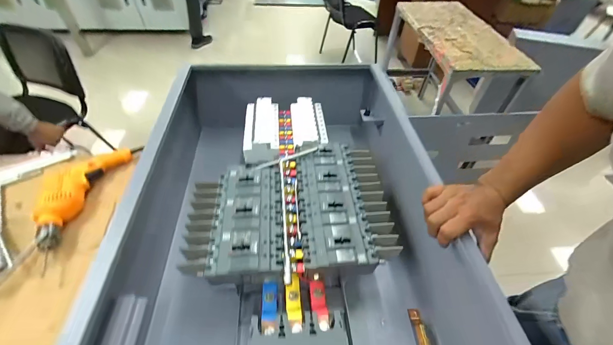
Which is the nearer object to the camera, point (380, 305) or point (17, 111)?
point (380, 305)

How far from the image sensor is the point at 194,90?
0.758 metres

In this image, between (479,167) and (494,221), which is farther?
(479,167)

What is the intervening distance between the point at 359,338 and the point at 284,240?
36.8cm

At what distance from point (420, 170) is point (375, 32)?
2.305 m

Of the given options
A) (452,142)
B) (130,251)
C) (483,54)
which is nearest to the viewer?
(130,251)

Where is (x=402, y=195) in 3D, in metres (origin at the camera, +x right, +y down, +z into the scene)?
(0.246, 0.060, 0.693)

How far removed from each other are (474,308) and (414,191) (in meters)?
0.305

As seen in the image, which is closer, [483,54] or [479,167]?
[483,54]

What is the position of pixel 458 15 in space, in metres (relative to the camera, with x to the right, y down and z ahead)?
(0.911, -0.942, 1.629)

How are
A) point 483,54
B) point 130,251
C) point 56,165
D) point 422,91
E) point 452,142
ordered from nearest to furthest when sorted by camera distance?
point 130,251, point 56,165, point 483,54, point 452,142, point 422,91

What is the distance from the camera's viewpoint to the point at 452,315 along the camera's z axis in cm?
65.5

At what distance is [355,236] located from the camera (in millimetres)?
491

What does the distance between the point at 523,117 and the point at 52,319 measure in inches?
74.73

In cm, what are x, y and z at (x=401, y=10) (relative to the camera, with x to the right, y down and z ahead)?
(64.9, -110.0, 184.4)

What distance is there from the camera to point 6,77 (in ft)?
6.154

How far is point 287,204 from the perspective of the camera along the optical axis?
566mm

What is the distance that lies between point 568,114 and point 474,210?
19.2cm

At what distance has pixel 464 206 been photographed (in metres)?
0.416

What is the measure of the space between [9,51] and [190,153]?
4.689ft

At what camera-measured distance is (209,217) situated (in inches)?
20.27

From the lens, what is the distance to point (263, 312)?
18.86 inches

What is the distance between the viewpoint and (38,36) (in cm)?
144.2
